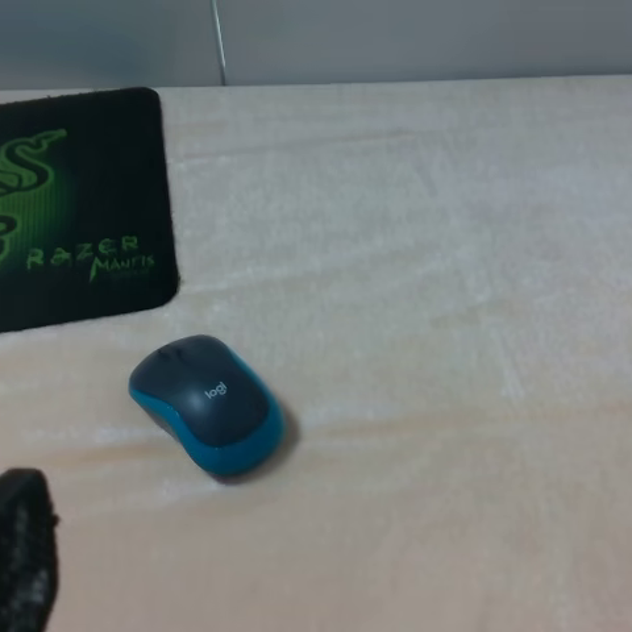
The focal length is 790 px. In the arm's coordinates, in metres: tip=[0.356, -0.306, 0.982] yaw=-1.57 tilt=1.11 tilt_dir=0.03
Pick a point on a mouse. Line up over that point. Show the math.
Mouse: pixel (206, 402)
Going straight down, the gripper lands: below the image
Gap right in the image: about -0.074 m
Gap up in the image: about 0.174 m
Image right, in the arm's axes = (cos(yaw), sin(yaw)) = (cos(-1.57), sin(-1.57)) = (0.001, -1.000)
Image up, in the arm's axes = (-sin(yaw), cos(yaw)) = (1.000, 0.001)
Move = gap right * image right + gap up * image up = -0.074 * (0.001, -1.000) + 0.174 * (1.000, 0.001) = (0.174, 0.074) m
Target = tip + move = (0.356, -0.306) + (0.174, 0.074) = (0.530, -0.232) m
Length of the move = sqrt(0.174^2 + 0.074^2) = 0.189 m
Lined up before the move (within 0.02 m)? 0.189 >= 0.02, so no
